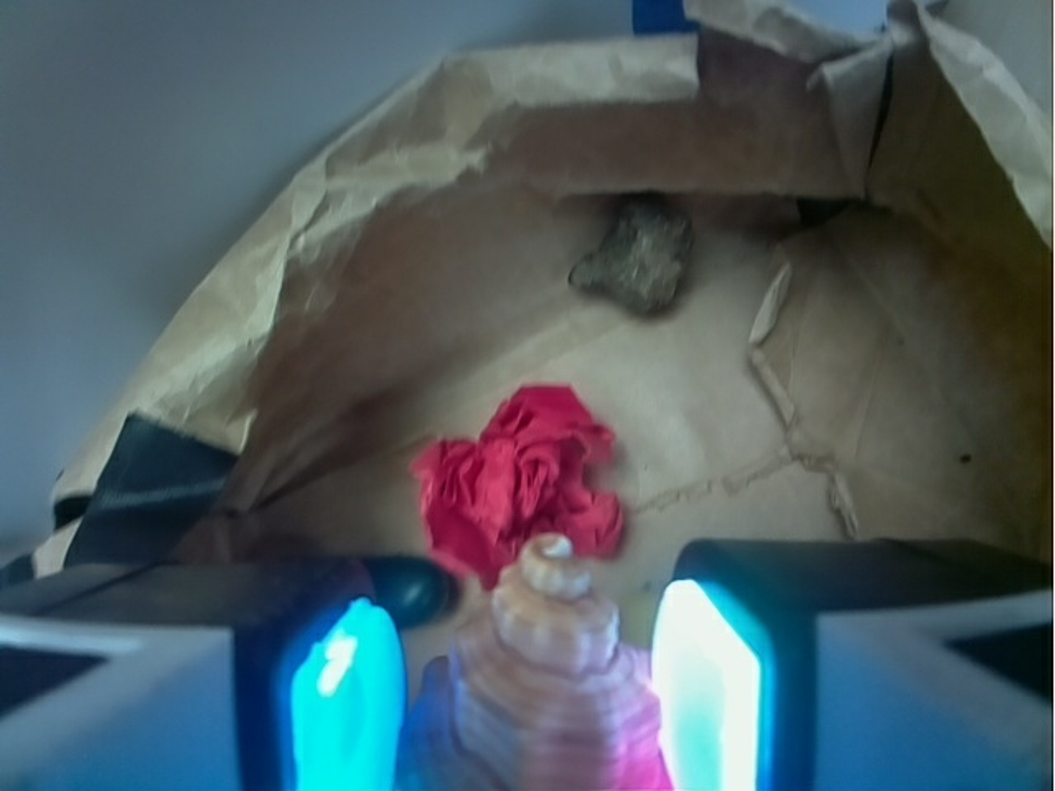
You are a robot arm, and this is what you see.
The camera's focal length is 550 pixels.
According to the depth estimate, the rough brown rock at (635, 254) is 0.172 metres from the camera.
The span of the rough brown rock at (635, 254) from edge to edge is 0.030 metres.
